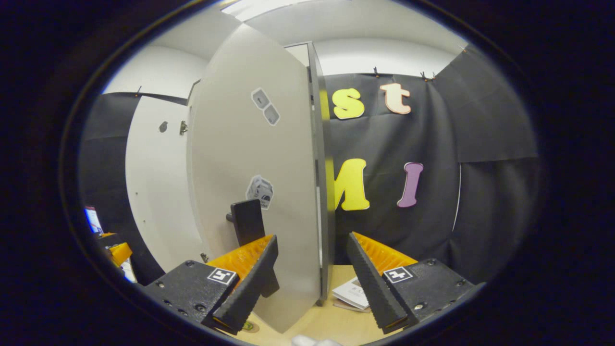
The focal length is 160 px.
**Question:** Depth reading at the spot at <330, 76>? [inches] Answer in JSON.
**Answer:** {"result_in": 33.6}

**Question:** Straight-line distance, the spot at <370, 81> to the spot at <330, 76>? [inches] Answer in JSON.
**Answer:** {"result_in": 11.0}

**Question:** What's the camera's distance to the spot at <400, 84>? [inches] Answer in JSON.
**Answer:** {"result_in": 27.1}

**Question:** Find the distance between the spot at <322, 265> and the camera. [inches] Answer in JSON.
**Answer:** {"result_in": 12.6}

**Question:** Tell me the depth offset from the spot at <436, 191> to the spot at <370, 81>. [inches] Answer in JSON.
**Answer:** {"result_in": 4.1}

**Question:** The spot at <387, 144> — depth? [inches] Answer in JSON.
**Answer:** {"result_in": 29.6}

